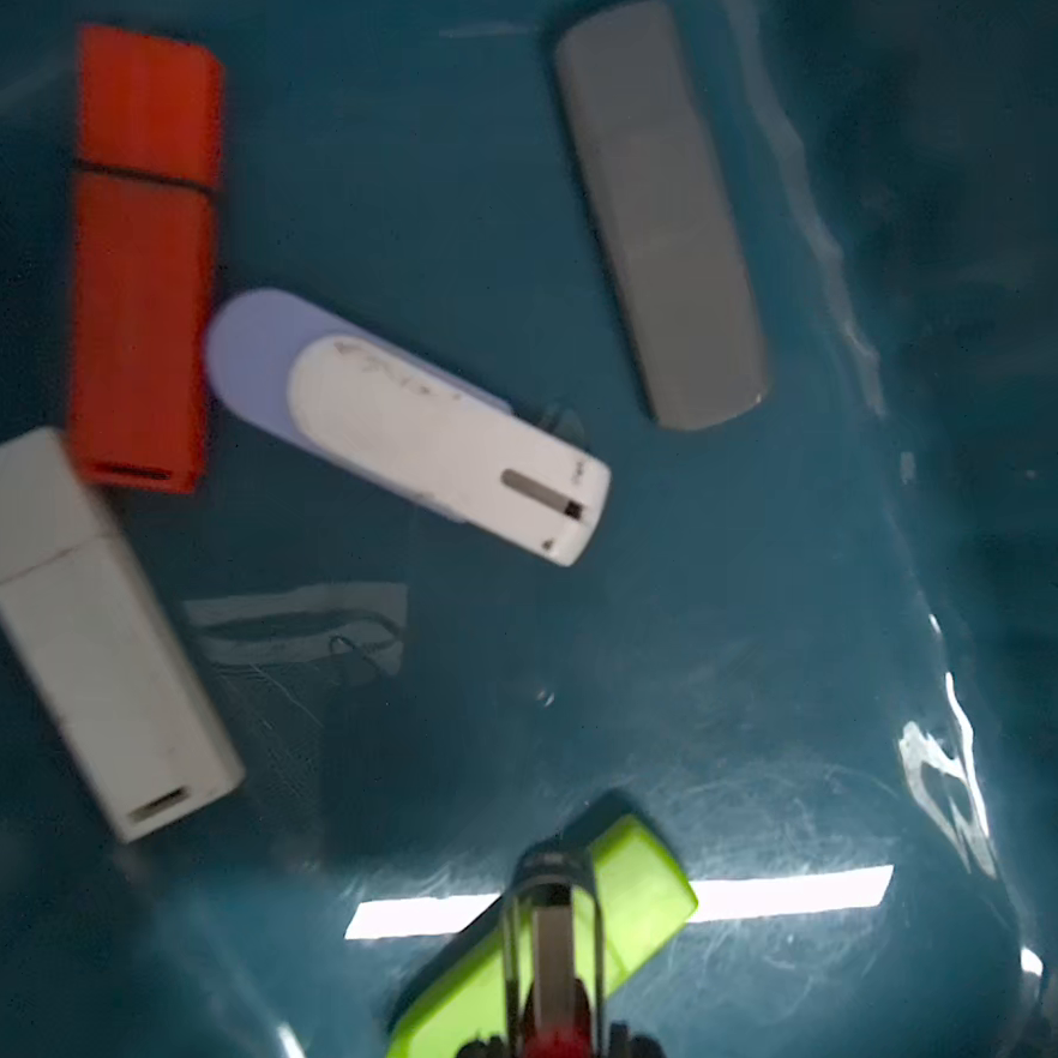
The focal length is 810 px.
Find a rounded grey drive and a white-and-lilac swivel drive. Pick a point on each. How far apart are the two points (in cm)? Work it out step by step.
Rounded grey drive: pixel (662, 212), depth ≈ 11.7 cm
White-and-lilac swivel drive: pixel (419, 437), depth ≈ 11.6 cm
Gap across the image ≈ 4.7 cm
Depth gap = 11.7 - 11.6 = 0.1 cm
Straight-line distance = sqrt(gap across the image^2 + depth gap^2) = sqrt(4.7^2 + 0.1^2) = 4.7 cm
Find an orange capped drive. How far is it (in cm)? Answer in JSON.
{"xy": [144, 262], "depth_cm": 10.7}
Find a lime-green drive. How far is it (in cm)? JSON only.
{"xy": [637, 896], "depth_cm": 13.4}
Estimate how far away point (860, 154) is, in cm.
11.2
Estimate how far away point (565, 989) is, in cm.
8.4
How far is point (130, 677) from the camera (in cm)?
11.7
